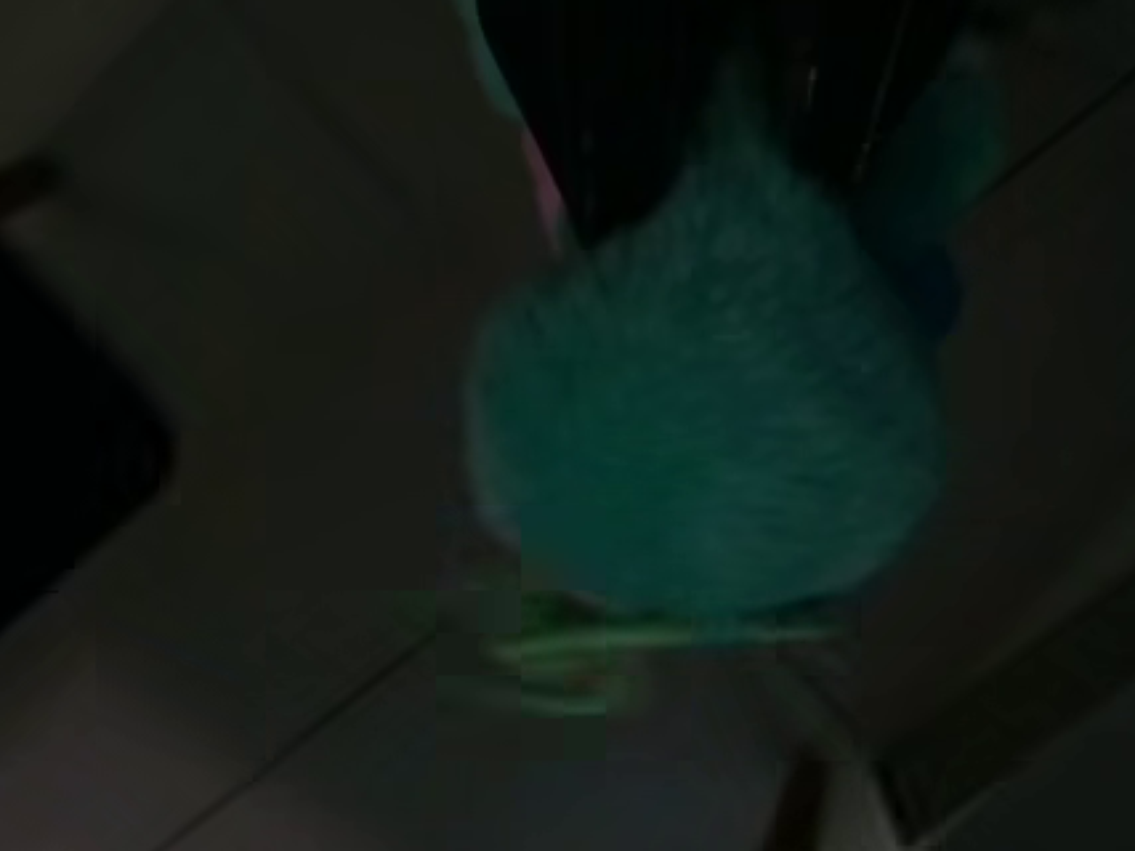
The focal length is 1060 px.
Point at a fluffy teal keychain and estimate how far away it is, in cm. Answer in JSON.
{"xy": [703, 410], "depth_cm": 8.9}
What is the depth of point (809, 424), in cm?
8.8
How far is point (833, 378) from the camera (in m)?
0.086
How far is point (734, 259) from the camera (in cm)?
8.4
